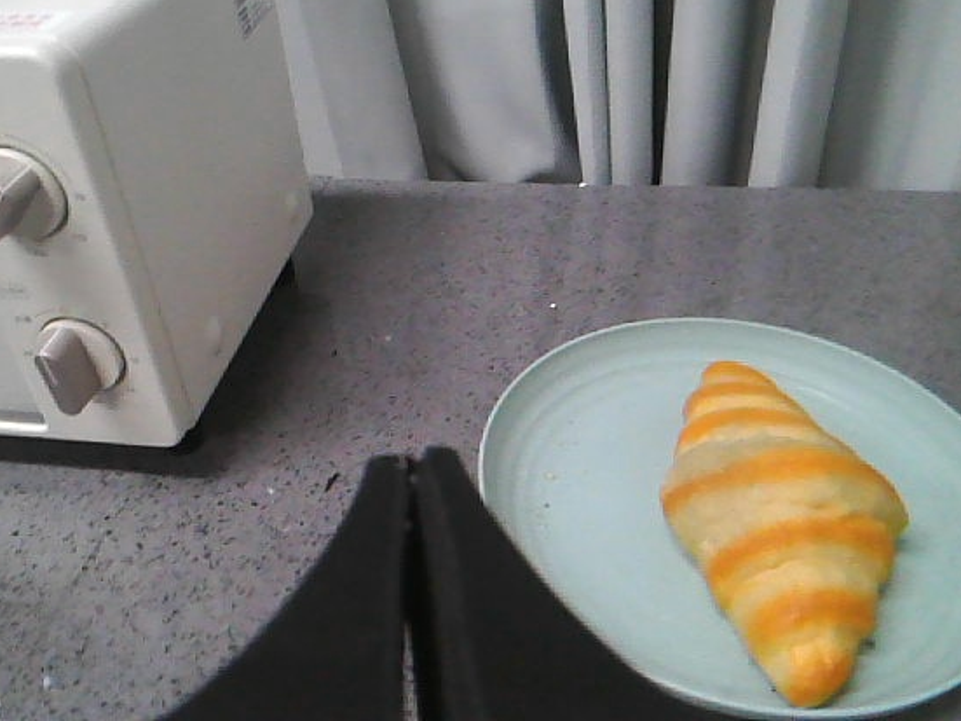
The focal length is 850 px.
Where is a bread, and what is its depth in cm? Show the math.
Position in the image: (787, 521)
Edges: (715, 596), (845, 445)
Apparent size = √((845 − 715)² + (596 − 445)²) = 199 px
Real size ≈ 7.2 cm
Depth = focal length × real size ÷ apparent size = 850 × 7.2 ÷ 199 = 30.8 cm
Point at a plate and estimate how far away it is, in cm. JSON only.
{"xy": [581, 432], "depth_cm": 39.2}
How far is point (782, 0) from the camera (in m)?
0.52
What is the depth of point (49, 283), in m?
0.33
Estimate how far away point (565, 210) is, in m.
0.57
